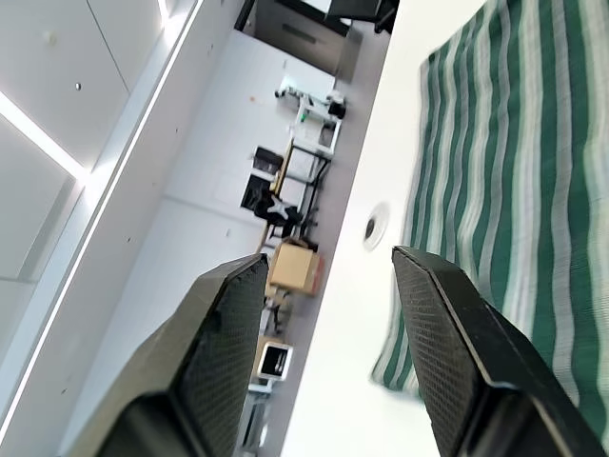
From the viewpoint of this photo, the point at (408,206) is 34.1 centimeters away.
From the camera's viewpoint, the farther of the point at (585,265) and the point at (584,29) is the point at (584,29).
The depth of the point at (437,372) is 6.8 centimeters.
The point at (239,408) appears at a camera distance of 7.4 centimeters.
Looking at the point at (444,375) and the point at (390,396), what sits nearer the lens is the point at (444,375).
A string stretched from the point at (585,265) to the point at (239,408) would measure 17.0 centimeters.
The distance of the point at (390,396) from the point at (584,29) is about 30.3 centimeters.
